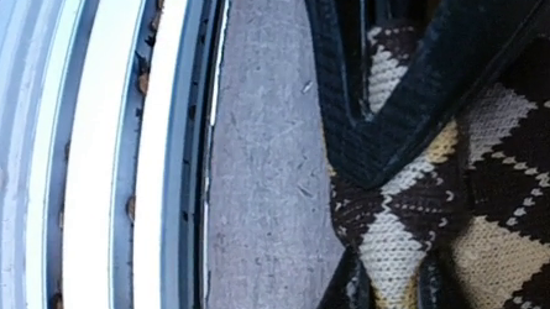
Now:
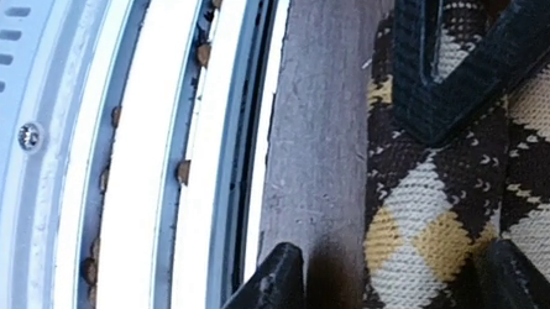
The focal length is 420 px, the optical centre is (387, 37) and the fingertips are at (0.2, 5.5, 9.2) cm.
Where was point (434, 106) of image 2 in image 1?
[366, 149]
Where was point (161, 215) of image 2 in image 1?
[114, 253]
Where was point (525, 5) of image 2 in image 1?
[444, 31]
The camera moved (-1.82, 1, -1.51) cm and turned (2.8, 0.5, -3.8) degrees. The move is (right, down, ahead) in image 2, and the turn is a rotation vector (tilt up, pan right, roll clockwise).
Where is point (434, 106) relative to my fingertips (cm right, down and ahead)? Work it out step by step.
In image 1: (366, 149)
Lens distortion: small
Without the rotation = (366, 149) rotated by (-2.8, -0.5, 3.8) degrees = (354, 170)
Shift in x = 354 − 434 = -80 px
Pixels from centre = 354 − 387 = -33 px
Depth = (focal length × move right − pixels from centre × move ahead) / shift = (420 × (-1.82) − (-33) × (-1.51)) / (-80) = (-764.4 − 49.83) / (-80) = -814.23 / (-80) = 10.2 cm
Right of the camera = (x − centre x) × depth / focal length = (434 − 387) × 10.2 / 420 = 1.1 cm
Down from the camera = (y − centre y) × depth / focal length = (106 − 37) × 10.2 / 420 = 1.7 cm
Offset = (right, down, depth) − fingertips = (1.1, 1.7, 10.2) − (0.2, 5.5, 9.2) = (0.9, -3.8, 1.0) cm
Between the fingers? no
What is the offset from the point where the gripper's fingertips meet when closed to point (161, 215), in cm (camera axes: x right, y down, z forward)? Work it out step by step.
In image 1: (114, 253)
Lens distortion: too large to triangulate
Estimated depth ≈ 10.6 cm
Right of the camera ≈ -6.8 cm
Down from the camera ≈ 5.3 cm
Offset = (right, down, depth) − fingertips = (-6.8, 5.3, 10.6) − (0.2, 5.5, 9.2) = (-7.0, -0.2, 1.4) cm
Between the fingers? no
